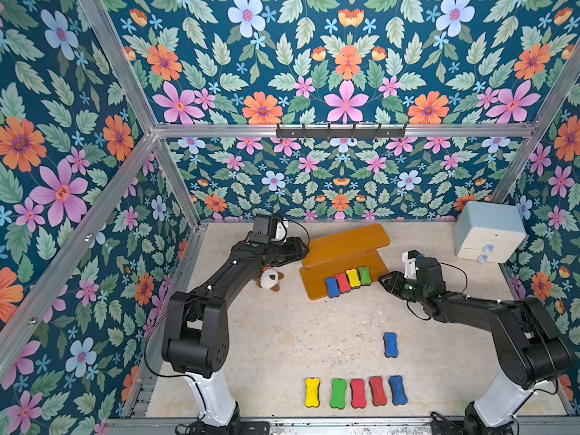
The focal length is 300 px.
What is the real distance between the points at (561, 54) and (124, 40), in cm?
114.3
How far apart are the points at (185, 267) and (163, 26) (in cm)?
73.6
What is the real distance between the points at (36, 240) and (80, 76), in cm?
39.5
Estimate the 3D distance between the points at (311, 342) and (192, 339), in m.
0.468
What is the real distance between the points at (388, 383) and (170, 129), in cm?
100.5
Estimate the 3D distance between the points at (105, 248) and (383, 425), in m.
0.853
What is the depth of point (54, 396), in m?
0.642
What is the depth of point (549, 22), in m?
0.750
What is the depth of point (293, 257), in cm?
84.1
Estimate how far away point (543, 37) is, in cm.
77.7
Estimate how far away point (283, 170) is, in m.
1.098
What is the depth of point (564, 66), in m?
0.822
